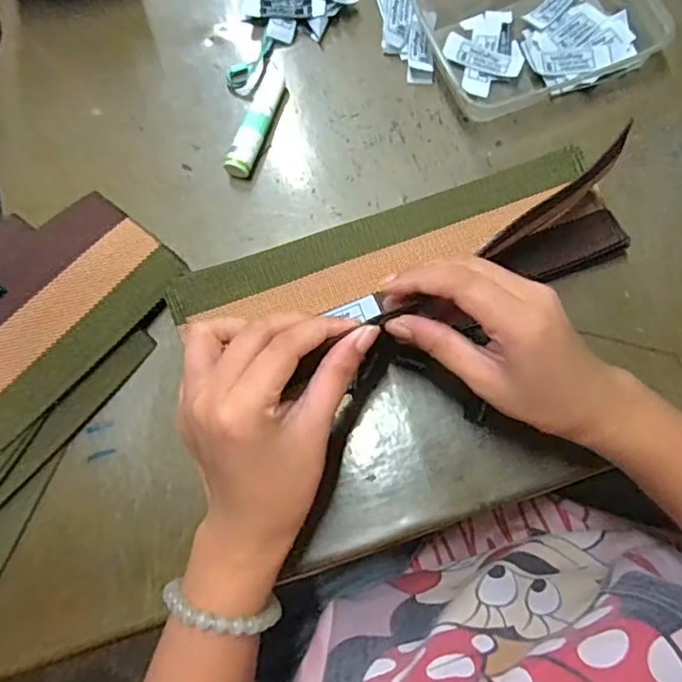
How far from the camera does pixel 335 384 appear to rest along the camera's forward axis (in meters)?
0.298

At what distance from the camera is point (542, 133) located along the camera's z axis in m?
0.419

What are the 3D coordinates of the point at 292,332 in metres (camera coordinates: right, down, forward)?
(-0.022, -0.005, 0.288)

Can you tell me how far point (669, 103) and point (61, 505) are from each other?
50.3 centimetres

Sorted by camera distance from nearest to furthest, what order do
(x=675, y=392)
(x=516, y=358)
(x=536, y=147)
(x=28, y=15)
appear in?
(x=516, y=358)
(x=675, y=392)
(x=536, y=147)
(x=28, y=15)

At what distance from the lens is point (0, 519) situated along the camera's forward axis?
15.24 inches

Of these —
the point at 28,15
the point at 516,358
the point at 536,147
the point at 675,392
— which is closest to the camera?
the point at 516,358

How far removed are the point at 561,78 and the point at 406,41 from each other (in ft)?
0.397

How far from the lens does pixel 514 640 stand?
0.300 m

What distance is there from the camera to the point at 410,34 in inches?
17.06

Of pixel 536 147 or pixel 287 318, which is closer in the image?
pixel 287 318

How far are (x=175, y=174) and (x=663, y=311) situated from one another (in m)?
0.356

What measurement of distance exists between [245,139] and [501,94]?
19.2 centimetres

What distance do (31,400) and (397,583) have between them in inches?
11.02

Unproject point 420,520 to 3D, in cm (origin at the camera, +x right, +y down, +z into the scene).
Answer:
(5.1, 11.0, 36.8)

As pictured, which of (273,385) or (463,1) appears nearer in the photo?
(273,385)

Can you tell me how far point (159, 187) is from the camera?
1.404ft

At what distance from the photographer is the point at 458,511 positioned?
367mm

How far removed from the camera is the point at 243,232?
0.414 meters

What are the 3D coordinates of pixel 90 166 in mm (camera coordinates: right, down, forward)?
(-175, -125, 432)

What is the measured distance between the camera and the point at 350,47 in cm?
44.7

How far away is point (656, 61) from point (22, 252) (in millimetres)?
467

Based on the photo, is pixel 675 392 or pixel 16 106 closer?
pixel 675 392
